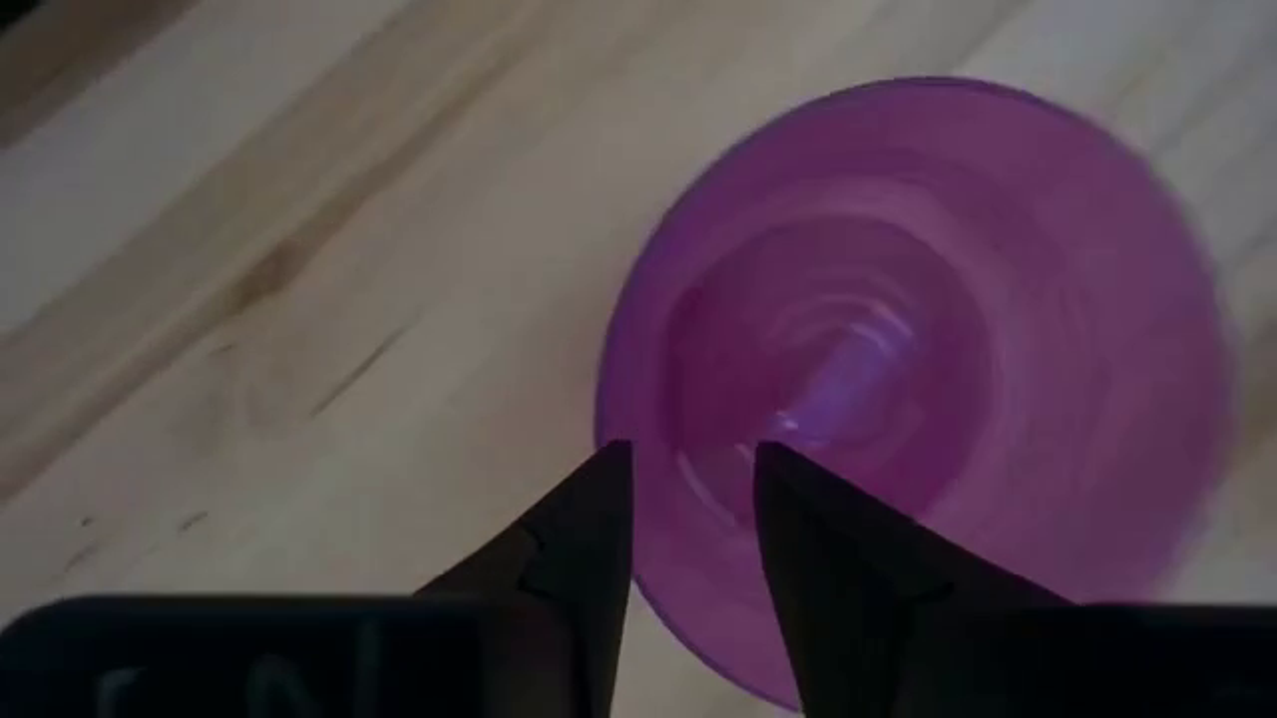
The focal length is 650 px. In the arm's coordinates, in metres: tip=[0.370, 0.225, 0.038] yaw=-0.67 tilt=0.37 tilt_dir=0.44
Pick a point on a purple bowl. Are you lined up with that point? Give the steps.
Purple bowl: at (914, 306)
Spot straight below the gripper: (660, 444)
Gap right in the picture ≈ 0.061 m
Gap up in the picture ≈ 0.032 m
Picture right, in the arm's axes = (cos(yaw), sin(yaw)) = (cos(-0.67), sin(-0.67)) = (0.784, -0.621)
Picture up, in the arm's axes = (-sin(yaw), cos(yaw)) = (0.621, 0.784)
Move = gap right · picture right + gap up · picture up = 0.061 · (0.784, -0.621) + 0.032 · (0.621, 0.784) = (0.068, -0.013) m
Target = tip + move = (0.370, 0.225) + (0.068, -0.013) = (0.438, 0.212) m
Distance to move = √(0.068² + (-0.013)²) = 0.069 m
Lined up (within 0.02 m)? 0.069 ≥ 0.02, so no
